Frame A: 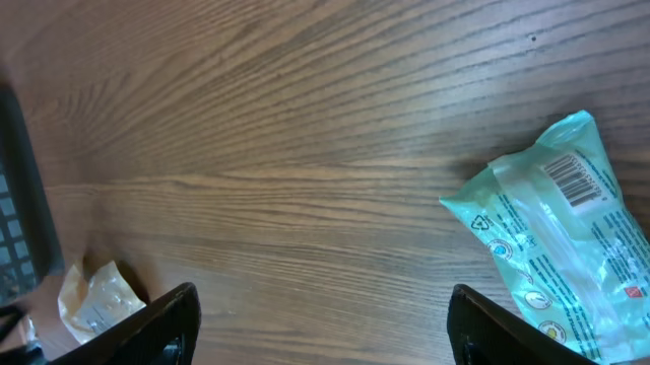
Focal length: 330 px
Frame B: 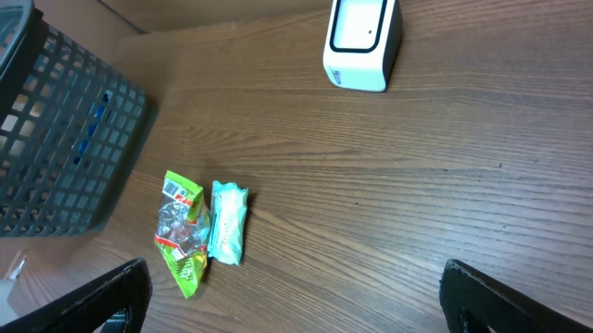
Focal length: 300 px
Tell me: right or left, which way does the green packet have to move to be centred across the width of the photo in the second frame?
right
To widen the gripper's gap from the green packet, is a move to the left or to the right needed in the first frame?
left
